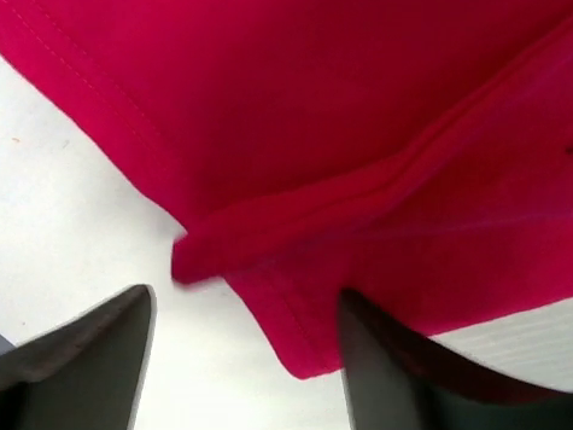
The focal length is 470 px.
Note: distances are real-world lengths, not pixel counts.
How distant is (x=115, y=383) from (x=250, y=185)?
0.211 feet

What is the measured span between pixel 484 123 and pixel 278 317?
0.091 metres

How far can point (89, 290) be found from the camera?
19.4cm

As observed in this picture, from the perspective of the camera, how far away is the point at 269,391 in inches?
8.11

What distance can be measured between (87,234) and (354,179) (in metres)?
0.105

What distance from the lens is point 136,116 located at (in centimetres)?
13.4

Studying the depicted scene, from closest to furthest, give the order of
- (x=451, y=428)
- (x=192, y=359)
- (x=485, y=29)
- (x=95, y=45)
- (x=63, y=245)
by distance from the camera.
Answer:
1. (x=451, y=428)
2. (x=485, y=29)
3. (x=95, y=45)
4. (x=63, y=245)
5. (x=192, y=359)

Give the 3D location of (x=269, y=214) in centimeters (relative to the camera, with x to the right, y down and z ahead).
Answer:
(-0.5, 0.0, 12.7)

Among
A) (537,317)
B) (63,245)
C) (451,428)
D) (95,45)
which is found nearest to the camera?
(451,428)

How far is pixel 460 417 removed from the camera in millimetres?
61

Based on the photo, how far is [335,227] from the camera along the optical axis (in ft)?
0.408

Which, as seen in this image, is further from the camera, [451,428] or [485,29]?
[485,29]

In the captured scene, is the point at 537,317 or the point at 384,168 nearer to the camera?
the point at 384,168

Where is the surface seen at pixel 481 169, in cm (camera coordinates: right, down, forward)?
(4.7, -1.1, 11.6)

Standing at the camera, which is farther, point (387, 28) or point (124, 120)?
point (124, 120)

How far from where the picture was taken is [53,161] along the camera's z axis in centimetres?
15.4

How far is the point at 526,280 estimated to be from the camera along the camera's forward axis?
135mm

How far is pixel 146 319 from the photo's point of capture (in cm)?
14.4

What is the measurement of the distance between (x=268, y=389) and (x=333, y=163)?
12.1 cm

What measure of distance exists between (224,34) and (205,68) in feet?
0.034

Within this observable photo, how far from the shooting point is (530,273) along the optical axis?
0.134m

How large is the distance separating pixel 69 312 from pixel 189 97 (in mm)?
134

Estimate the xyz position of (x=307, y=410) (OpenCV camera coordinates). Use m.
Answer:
(0.009, 0.087, 0.207)
